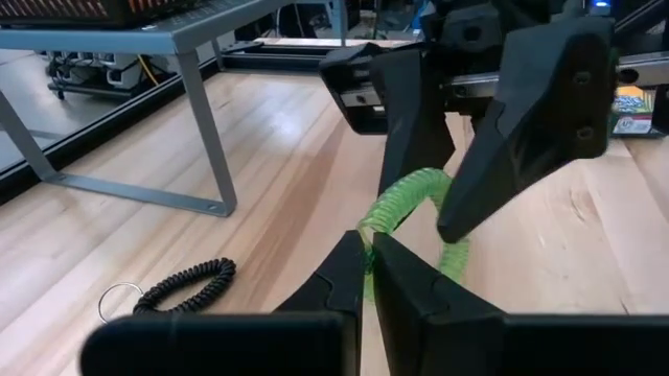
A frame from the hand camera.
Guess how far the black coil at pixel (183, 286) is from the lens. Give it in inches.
Maybe 8.4 in.

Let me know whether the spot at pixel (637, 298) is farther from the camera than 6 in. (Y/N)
Y.

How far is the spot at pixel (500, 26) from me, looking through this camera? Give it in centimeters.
Its depth is about 14.1 cm.

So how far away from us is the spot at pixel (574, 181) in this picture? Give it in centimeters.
27.5 cm, roughly.

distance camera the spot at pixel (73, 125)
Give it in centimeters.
235.5 cm or so.

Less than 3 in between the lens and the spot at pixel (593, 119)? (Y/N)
N.

